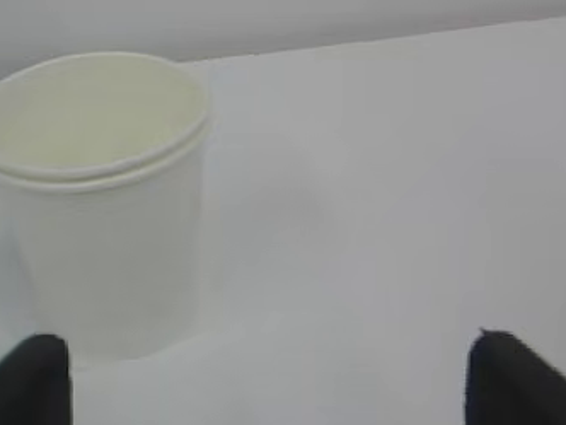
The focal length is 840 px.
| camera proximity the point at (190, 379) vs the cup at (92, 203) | The cup at (92, 203) |
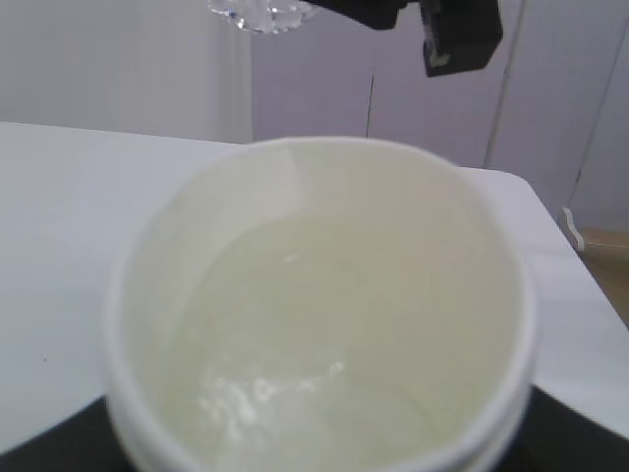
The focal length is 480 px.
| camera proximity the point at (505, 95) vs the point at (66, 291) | The point at (66, 291) |
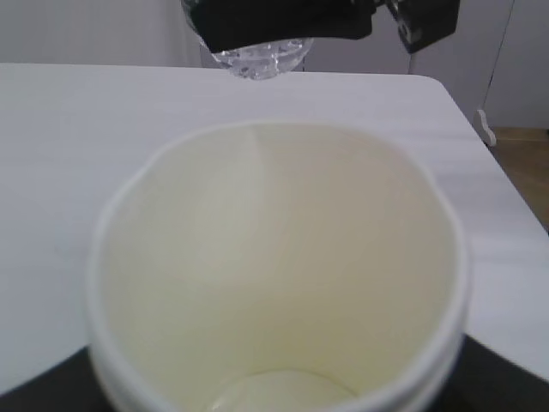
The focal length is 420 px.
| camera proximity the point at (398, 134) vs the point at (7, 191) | The point at (7, 191) |
